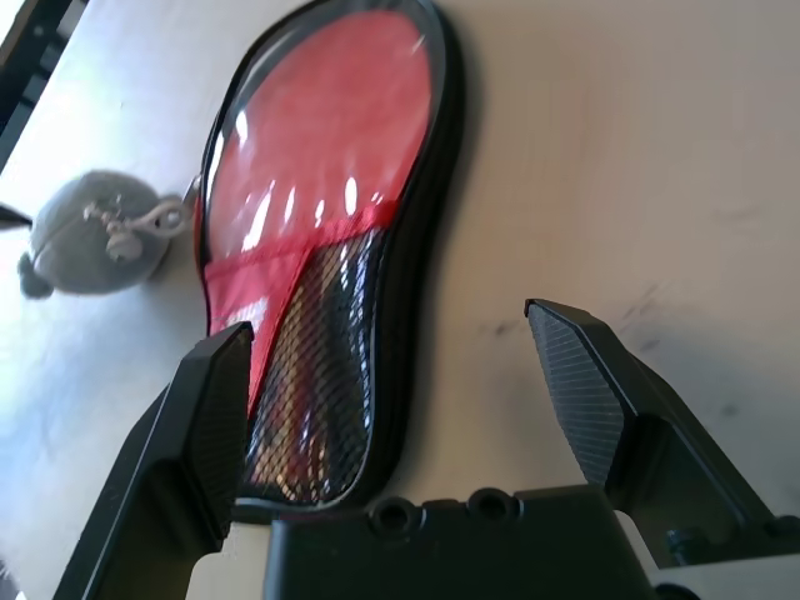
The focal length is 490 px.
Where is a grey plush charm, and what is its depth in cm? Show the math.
Pixel: (101, 234)
Endpoints: (100, 171), (107, 292)
Span in pixels = sqrt((107 - 100)^2 + (292 - 171)^2) = 121 px
Physical span ≈ 7.9 cm
Distance = focal length * physical span / span in pixels = 490 * 7.9 / 121 = 32.0 cm
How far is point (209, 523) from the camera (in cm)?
8.8
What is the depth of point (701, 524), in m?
0.07
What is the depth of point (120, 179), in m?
0.30
